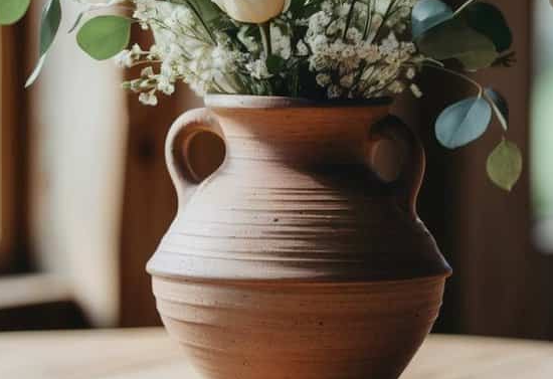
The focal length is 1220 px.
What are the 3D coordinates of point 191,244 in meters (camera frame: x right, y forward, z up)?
(-0.07, 0.98, -0.04)

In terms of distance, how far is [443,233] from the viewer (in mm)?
2625

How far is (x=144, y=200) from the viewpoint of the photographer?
2.09 meters

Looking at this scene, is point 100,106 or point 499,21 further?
point 100,106

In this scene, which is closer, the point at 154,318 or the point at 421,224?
the point at 421,224

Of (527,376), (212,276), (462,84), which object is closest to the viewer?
(212,276)

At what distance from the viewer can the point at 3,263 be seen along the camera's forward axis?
7.21 feet

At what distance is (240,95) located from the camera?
1.02 metres

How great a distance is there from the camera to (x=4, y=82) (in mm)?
2159

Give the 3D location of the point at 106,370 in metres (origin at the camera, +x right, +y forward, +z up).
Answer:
(-0.19, 1.33, -0.20)

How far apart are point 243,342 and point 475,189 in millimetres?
1713

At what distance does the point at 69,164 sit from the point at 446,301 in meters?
0.95

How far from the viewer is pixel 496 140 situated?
2.64 metres

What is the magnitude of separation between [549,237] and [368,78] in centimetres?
229

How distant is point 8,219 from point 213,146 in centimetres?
40

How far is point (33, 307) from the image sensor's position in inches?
80.4

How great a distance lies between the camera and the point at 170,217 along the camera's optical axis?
214 centimetres

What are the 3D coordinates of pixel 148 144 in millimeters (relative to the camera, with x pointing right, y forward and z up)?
(-218, 2068, 77)

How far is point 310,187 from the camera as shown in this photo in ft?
3.19

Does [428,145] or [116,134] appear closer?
[116,134]

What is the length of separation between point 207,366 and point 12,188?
50.1 inches

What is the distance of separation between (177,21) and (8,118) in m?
1.21

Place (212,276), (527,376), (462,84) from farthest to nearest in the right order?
(462,84)
(527,376)
(212,276)
